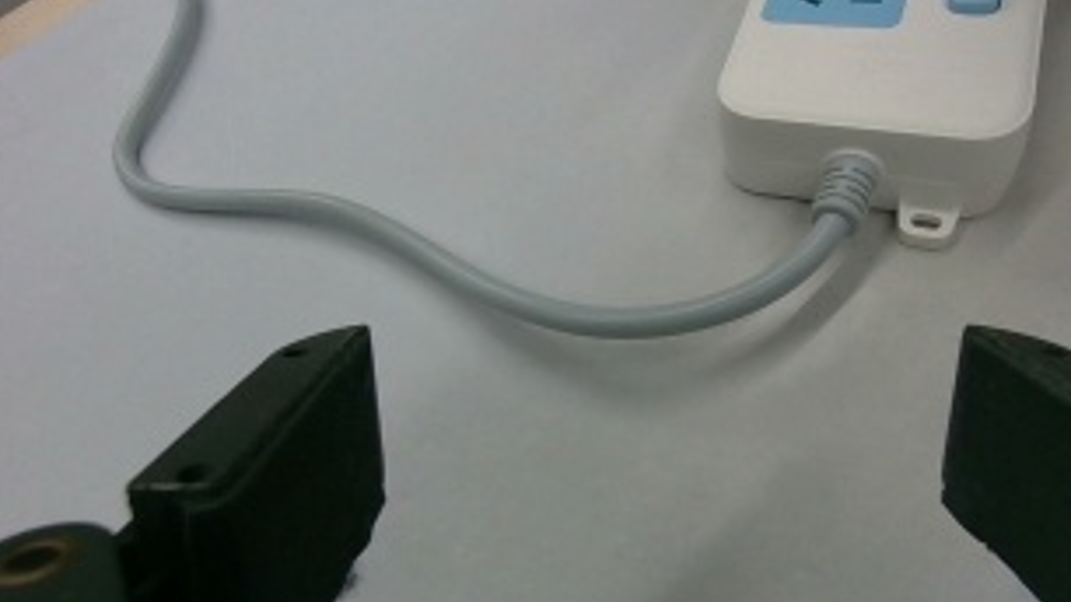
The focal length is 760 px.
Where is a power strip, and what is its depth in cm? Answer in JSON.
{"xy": [880, 71], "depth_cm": 17.6}
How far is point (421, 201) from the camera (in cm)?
22.9
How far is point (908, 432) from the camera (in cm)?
15.9
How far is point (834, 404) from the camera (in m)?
0.165
